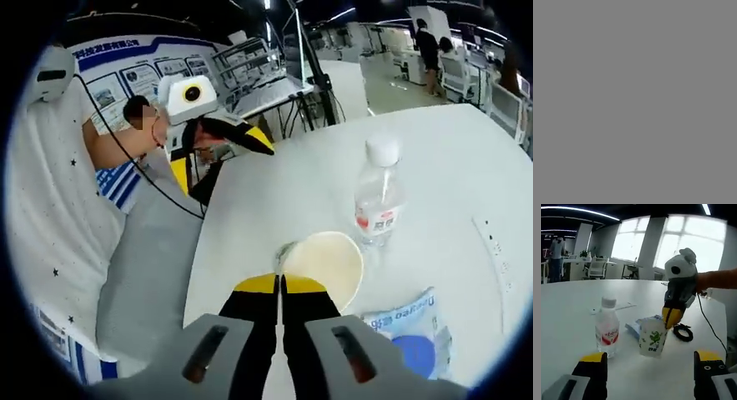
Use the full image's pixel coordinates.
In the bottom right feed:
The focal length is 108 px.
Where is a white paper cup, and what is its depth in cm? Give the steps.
Position in the image: (653, 336)
Edge pixels: (640, 336), (665, 339)
Size in pixels = √((665 − 640)² + (339 − 336)²) = 25 px
Actual size ≈ 5.8 cm
Distance from the camera = focal length × actual size ÷ size in pixels = 108 × 5.8 ÷ 25 = 25.1 cm
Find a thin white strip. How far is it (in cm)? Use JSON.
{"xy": [619, 306], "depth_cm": 57.5}
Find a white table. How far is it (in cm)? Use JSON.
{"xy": [560, 317], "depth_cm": 33.8}
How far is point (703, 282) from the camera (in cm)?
29.1
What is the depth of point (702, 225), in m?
1.93
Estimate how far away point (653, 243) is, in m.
2.85
